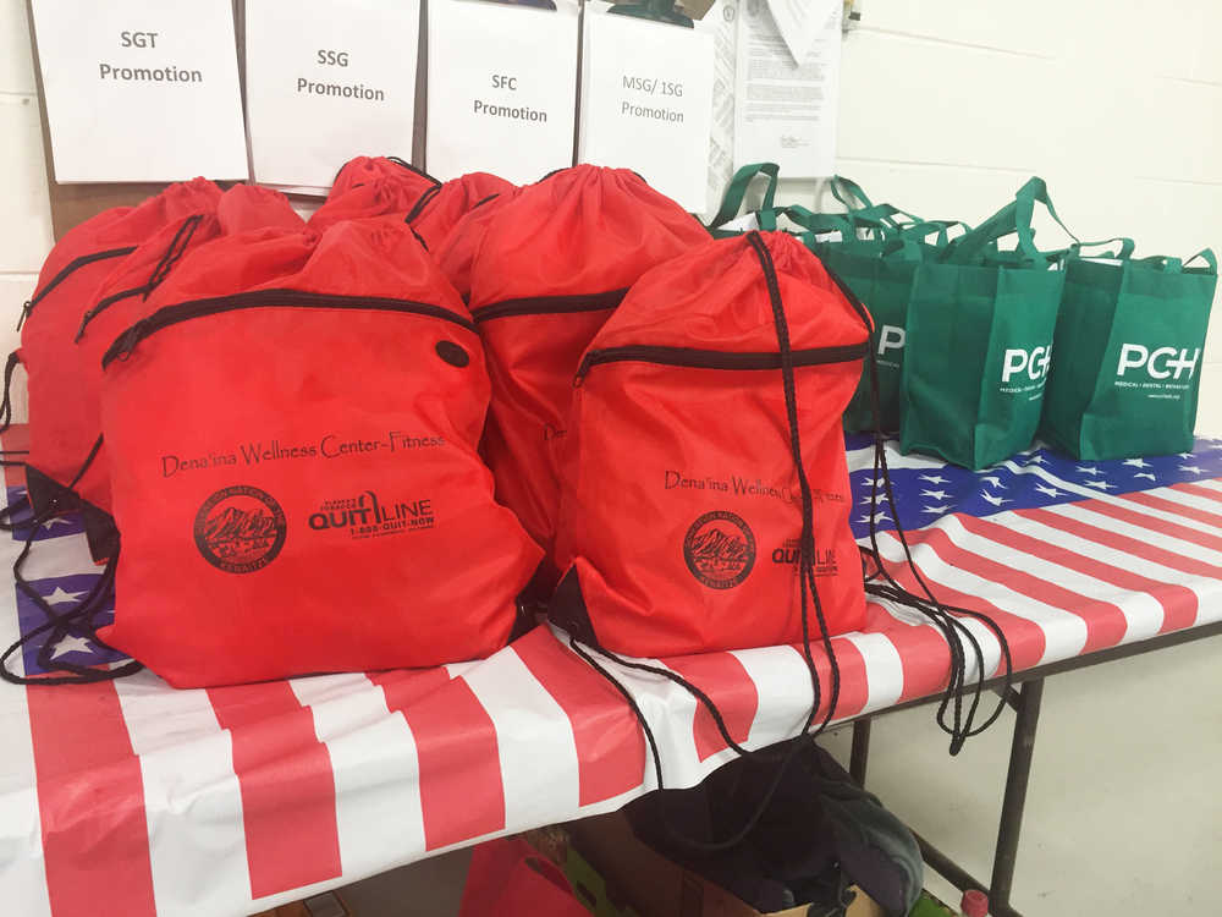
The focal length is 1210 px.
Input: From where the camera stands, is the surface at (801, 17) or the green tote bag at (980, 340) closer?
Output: the green tote bag at (980, 340)
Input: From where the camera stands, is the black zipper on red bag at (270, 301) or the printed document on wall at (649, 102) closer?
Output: the black zipper on red bag
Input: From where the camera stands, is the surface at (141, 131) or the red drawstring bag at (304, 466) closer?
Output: the red drawstring bag at (304, 466)
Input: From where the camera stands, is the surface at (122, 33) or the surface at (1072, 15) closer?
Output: the surface at (122, 33)
